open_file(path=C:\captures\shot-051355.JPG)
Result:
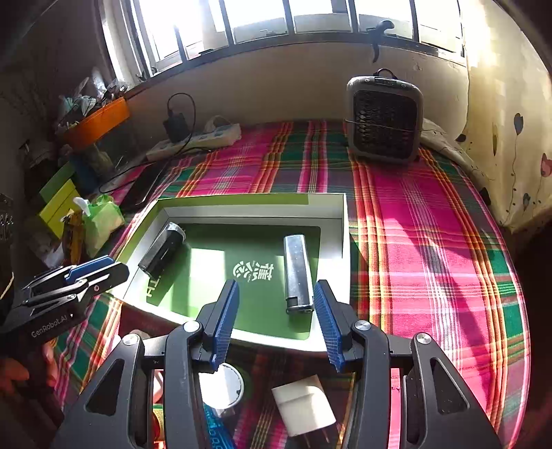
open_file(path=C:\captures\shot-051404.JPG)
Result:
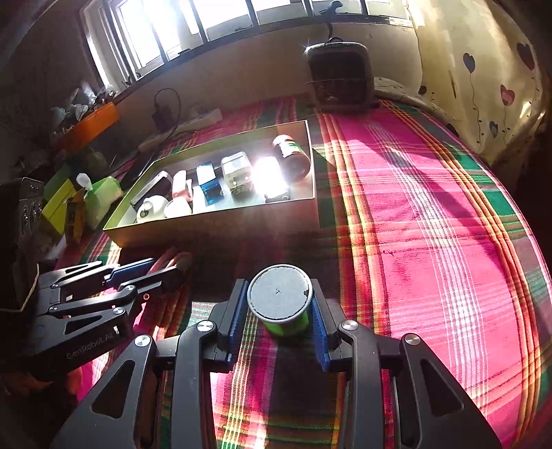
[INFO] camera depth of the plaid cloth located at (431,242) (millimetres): 127
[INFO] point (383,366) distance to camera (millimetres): 63
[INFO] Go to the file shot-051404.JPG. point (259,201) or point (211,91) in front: point (259,201)
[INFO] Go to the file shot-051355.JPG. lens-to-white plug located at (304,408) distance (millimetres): 100
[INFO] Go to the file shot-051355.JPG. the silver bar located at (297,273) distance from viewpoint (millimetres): 179
